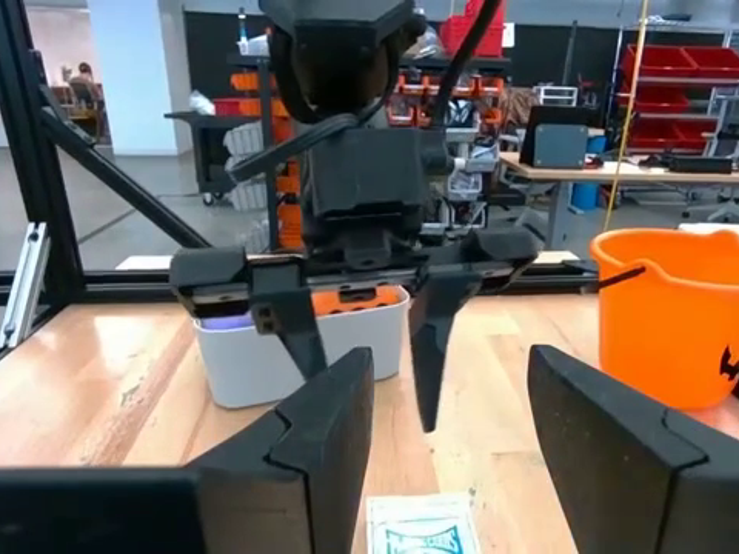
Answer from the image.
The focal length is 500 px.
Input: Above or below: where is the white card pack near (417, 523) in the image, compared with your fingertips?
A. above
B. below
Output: B
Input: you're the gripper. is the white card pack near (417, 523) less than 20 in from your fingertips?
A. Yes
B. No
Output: A
